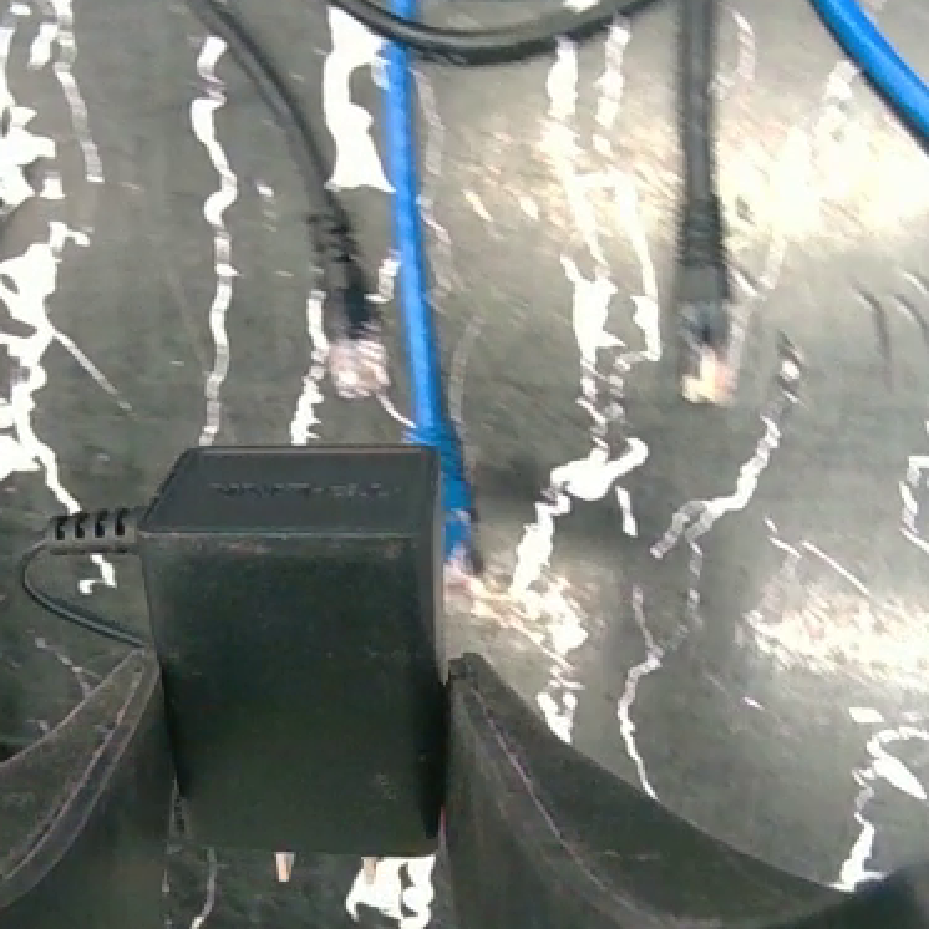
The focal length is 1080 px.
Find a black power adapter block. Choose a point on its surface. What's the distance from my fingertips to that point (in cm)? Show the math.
Where the fingertips would meet: at (266, 660), depth ≈ 14.9 cm
Black power adapter block: at (287, 534), depth ≈ 12.1 cm
Ahead = object depth − fingertip depth = 12.1 − 14.9 = -2.8 cm
Right of the fingertips ≈ 0.4 cm
Down from the fingertips ≈ -1.7 cm
Total distance = √(ahead² + right² + down²) = √((-2.8)² + 0.4² + (-1.7)²) = 3.3 cm
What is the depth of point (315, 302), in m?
0.277
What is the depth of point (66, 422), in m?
0.305
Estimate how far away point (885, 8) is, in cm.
22.9
